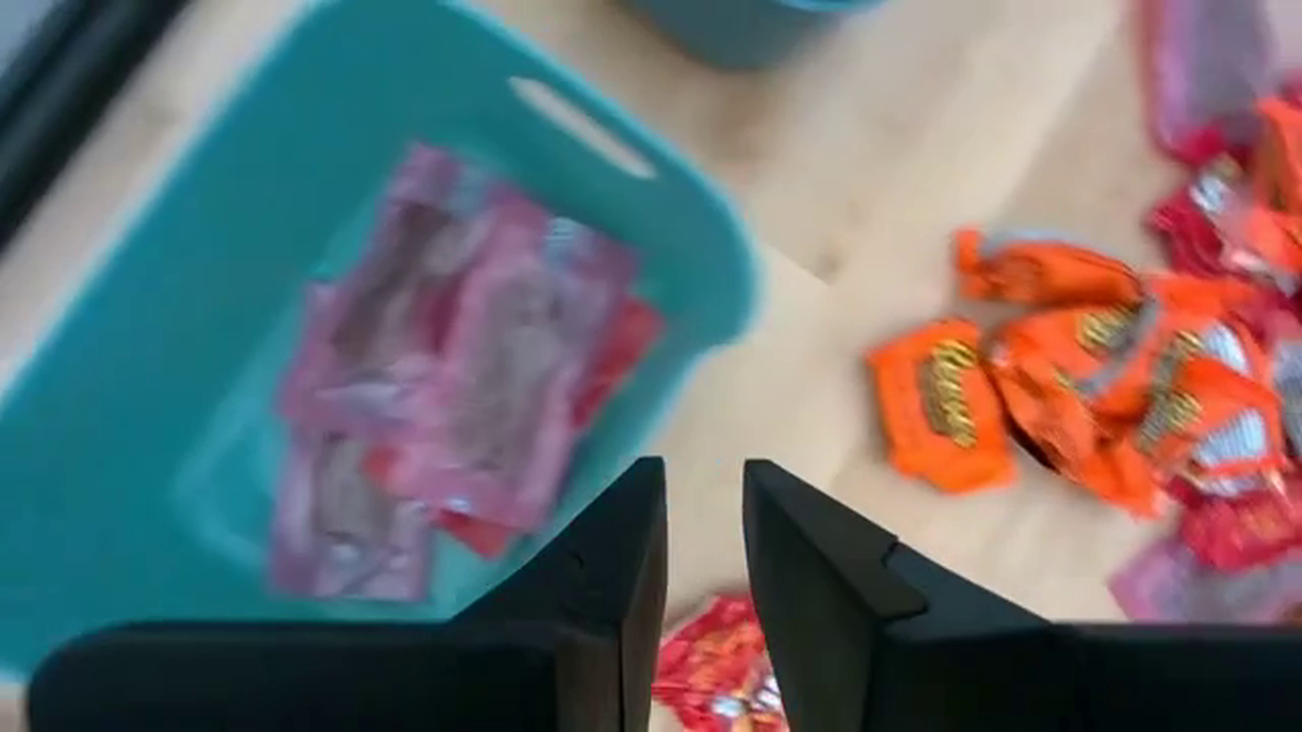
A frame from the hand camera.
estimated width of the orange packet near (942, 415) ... 4.7 centimetres
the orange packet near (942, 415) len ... 7.0 centimetres
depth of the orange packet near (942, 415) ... 26.2 centimetres
